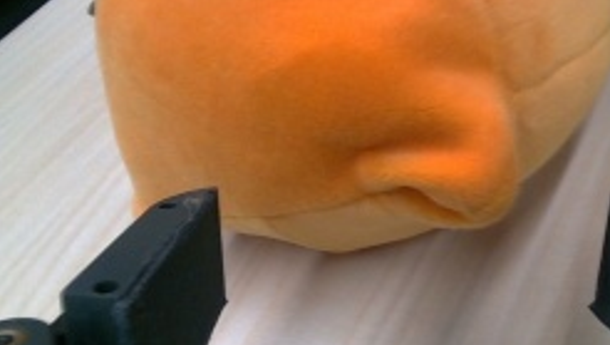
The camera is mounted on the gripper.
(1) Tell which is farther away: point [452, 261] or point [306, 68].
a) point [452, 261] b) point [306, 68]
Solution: a)
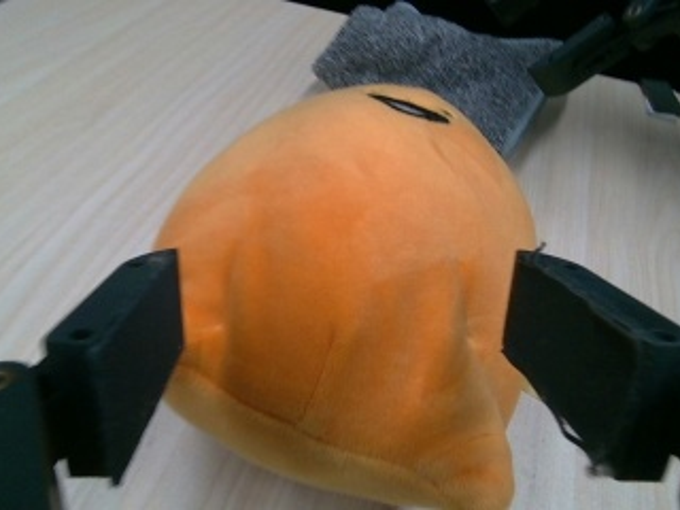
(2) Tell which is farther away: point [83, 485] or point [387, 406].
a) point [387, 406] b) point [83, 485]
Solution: b)
